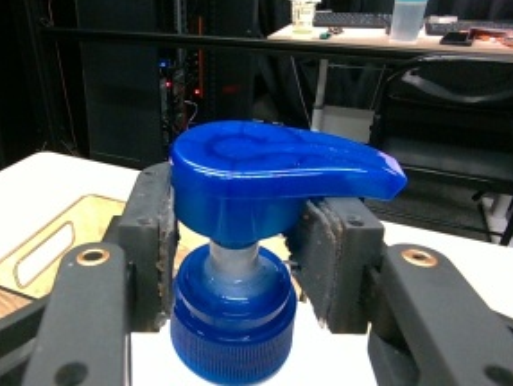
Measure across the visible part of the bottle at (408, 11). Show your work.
Real size ≈ 8.0 cm
Edges: (393, 9), (423, 13)
Size in pixels = √((423 − 393)² + (13 − 9)²) = 30 px
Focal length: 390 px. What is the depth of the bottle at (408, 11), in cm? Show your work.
Depth = focal length × real size / size in pixels = 390 × 8.0 / 30 = 104.0 cm
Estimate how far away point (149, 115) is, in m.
1.762
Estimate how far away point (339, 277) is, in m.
0.075
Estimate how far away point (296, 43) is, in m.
1.075
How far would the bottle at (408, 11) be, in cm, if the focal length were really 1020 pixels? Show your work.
Depth = focal length × real size / size in pixels = 1020 × 8.0 / 30 = 272.0 cm
